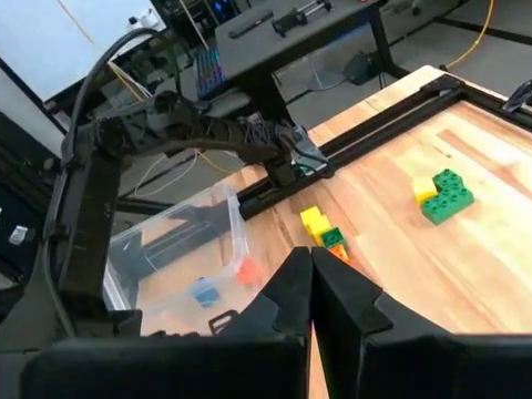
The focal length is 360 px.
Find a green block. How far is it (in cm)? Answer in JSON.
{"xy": [453, 200], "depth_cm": 50.3}
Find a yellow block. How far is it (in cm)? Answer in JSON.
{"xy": [423, 186], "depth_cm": 53.0}
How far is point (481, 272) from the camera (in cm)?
43.2
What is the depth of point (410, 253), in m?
0.495
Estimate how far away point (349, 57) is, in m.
3.158
